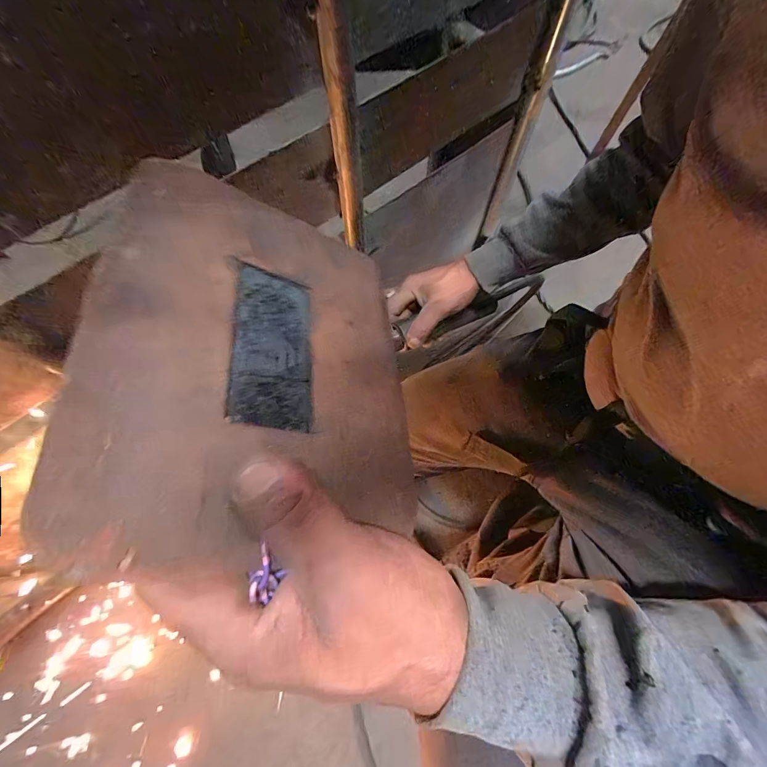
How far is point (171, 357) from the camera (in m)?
0.185
